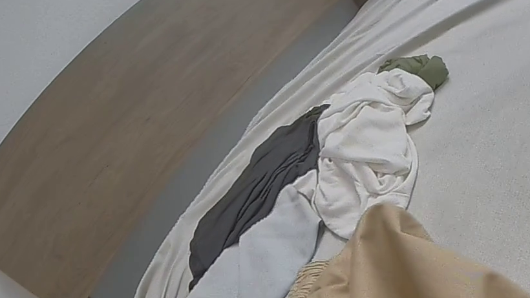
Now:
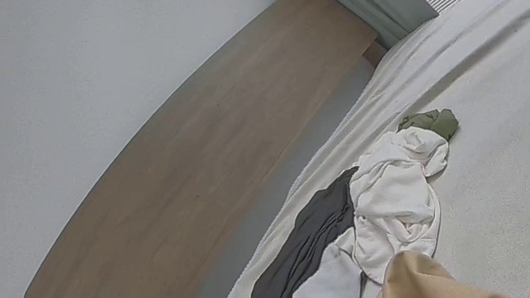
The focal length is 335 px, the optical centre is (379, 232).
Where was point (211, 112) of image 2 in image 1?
[175, 29]
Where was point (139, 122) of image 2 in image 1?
[95, 32]
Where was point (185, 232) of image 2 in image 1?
[130, 157]
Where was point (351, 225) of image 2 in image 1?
[315, 167]
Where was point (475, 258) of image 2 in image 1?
[454, 223]
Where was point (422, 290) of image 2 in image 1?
[404, 255]
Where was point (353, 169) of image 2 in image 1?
[324, 106]
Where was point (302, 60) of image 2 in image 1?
out of view
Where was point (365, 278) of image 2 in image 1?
[323, 228]
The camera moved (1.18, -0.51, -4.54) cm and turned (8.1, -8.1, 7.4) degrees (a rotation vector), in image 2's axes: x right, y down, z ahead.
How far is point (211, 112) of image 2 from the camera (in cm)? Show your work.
Same point in image 1: (175, 29)
Lens distortion: too large to triangulate
Estimated depth ≈ 92.1 cm
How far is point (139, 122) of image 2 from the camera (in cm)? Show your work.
Same point in image 1: (95, 32)
Lens distortion: too large to triangulate
Estimated depth ≈ 84.0 cm
